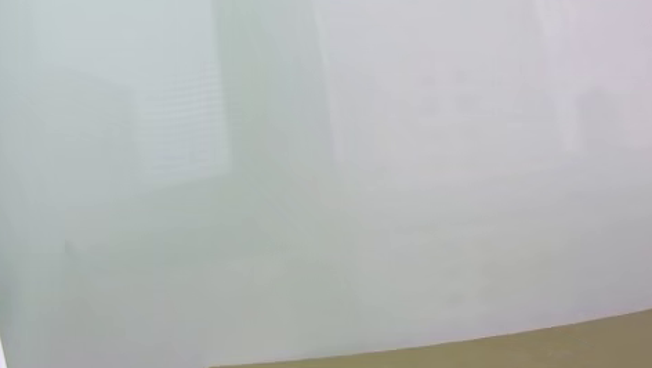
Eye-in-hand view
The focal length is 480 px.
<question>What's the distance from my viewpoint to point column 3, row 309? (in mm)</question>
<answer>610 mm</answer>
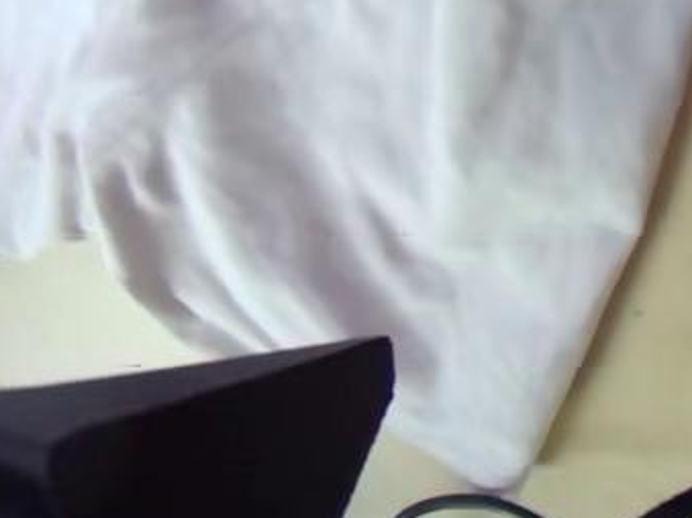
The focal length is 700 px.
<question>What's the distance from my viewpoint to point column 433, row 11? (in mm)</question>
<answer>138 mm</answer>
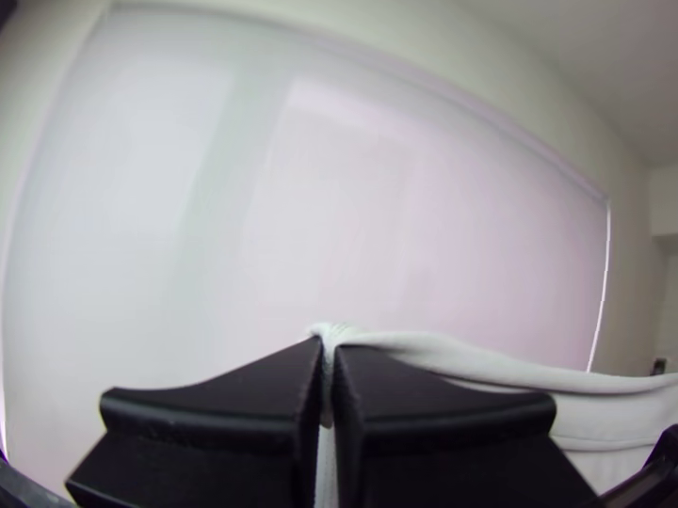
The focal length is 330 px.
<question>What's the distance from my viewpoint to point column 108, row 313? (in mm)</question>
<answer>460 mm</answer>
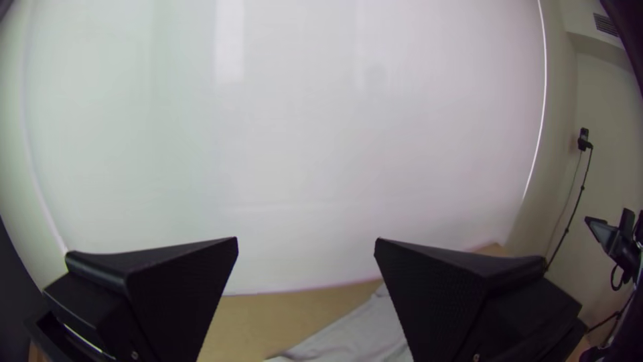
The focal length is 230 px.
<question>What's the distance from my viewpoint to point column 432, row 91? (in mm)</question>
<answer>431 mm</answer>
